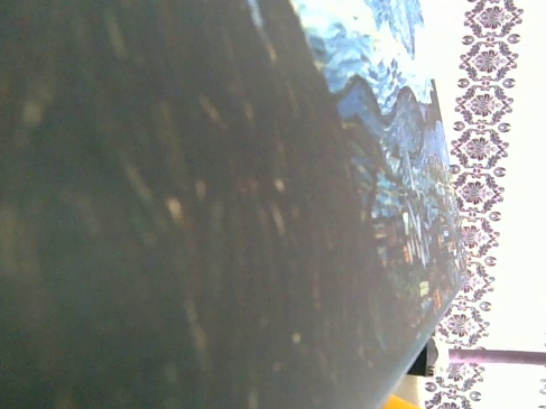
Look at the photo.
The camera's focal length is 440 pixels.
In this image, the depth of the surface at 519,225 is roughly 590 mm.
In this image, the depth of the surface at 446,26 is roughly 636 mm.
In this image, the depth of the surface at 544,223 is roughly 583 mm.
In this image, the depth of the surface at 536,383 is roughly 570 mm.
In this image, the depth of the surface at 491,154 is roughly 607 mm.
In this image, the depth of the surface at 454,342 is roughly 599 mm.
